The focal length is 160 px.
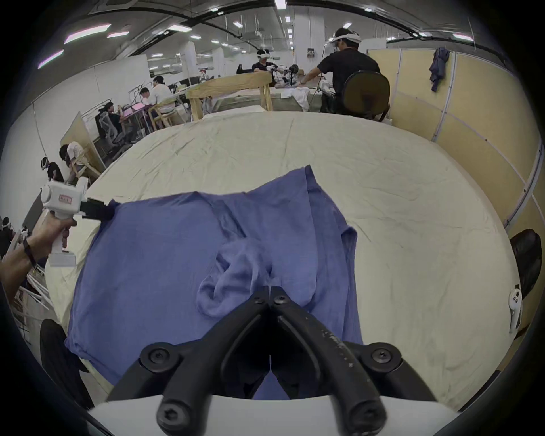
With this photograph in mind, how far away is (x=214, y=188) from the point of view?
323 millimetres

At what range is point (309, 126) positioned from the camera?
0.547 metres

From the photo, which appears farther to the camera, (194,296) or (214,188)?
(214,188)

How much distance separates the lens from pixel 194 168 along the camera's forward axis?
1.276ft

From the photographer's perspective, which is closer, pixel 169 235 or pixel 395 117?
pixel 169 235

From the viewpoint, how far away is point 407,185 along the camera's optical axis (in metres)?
0.300

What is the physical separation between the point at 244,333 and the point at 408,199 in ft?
1.260

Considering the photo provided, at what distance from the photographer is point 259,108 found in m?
0.991

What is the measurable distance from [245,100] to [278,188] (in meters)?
1.699

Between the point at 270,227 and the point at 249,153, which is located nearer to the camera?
the point at 270,227

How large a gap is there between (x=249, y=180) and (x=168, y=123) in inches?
125.09

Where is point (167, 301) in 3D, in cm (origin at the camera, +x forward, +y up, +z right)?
(17.4, -11.6, -14.6)

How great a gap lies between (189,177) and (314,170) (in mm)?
302

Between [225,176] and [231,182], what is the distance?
0.030 metres

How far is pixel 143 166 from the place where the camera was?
18.14 inches

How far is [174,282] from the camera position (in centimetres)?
19.3

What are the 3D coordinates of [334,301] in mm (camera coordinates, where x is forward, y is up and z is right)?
(165, -98, 72)

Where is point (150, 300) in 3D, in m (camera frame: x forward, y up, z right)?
(0.172, -0.121, -0.180)

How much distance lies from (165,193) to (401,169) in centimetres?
62.4

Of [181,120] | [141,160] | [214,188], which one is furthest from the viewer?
[181,120]

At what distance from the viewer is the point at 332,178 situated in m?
0.321

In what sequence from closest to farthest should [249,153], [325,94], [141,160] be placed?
[249,153], [141,160], [325,94]

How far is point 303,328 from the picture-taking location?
0.065 m
